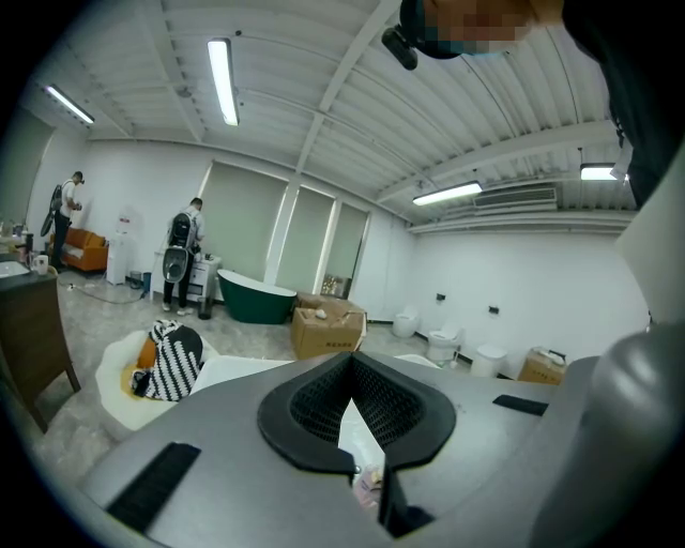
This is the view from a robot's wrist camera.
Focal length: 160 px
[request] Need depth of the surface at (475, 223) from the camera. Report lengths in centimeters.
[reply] 224.7 cm
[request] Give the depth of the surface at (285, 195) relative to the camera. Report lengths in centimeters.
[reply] 273.0 cm
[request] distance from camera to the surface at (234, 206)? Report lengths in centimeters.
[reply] 240.9 cm
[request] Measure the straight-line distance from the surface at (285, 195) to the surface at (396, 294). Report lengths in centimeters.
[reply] 330.4 cm
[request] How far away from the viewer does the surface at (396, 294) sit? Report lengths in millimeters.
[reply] 3884 mm
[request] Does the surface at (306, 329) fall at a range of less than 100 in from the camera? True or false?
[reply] true
